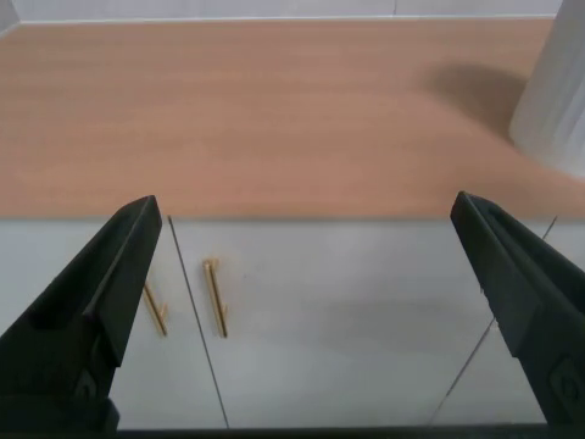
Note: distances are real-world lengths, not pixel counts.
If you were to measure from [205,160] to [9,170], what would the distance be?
7.81 inches

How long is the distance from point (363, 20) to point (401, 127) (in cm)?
44.0

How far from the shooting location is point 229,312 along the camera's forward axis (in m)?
0.49

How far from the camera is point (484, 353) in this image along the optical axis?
1.882 feet

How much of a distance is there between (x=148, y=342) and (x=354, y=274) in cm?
32.2

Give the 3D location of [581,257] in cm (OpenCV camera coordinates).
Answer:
(29.5, 3.9, 40.9)

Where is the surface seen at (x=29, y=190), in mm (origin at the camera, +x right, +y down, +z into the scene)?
(-248, -27, 362)

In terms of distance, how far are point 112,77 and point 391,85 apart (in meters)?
0.40

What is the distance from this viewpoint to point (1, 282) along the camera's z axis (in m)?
0.44

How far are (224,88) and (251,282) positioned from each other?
266 millimetres

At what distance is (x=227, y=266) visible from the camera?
421mm

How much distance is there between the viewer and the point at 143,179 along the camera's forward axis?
37.6cm

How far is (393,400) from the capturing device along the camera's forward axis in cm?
72.3

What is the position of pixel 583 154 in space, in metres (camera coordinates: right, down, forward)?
(0.267, -0.060, 0.370)

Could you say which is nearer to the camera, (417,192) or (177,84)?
(417,192)

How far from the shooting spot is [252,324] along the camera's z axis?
51.5 centimetres

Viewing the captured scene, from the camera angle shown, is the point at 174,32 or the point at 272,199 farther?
the point at 174,32

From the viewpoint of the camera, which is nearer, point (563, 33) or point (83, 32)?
point (563, 33)

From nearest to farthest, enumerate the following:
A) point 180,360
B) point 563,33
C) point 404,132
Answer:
point 563,33 < point 404,132 < point 180,360

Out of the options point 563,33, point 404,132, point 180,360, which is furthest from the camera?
point 180,360

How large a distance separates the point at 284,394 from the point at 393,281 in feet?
1.26

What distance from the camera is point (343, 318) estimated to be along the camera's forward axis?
0.50 metres

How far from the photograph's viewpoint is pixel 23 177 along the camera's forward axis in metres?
0.38
